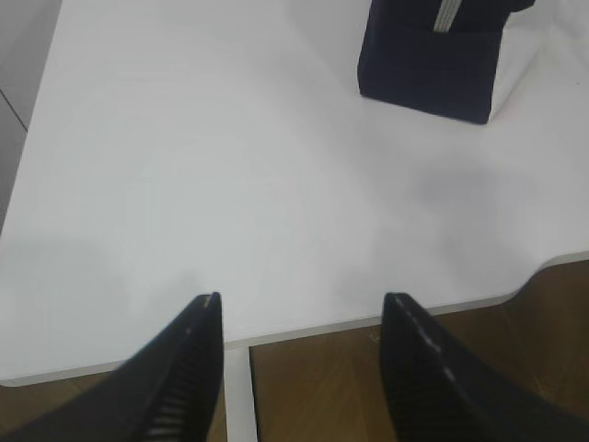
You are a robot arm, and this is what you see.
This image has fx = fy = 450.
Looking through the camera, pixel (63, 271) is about 0.368m away.
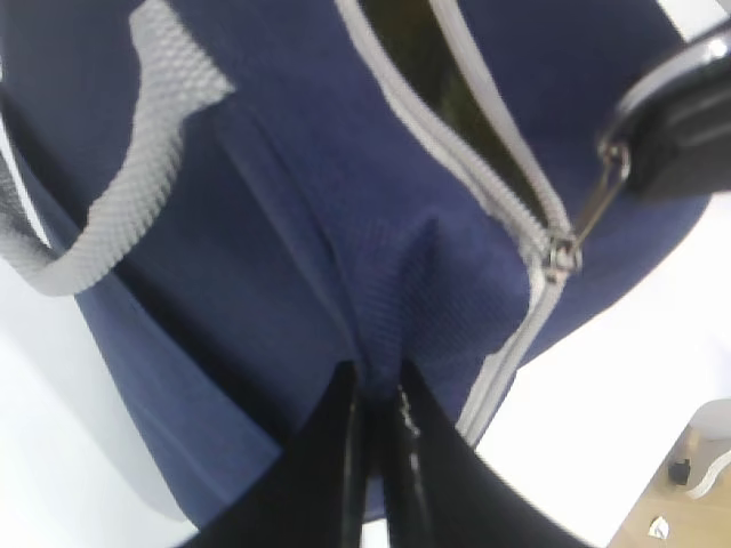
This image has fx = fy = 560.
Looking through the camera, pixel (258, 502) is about 0.069m away.
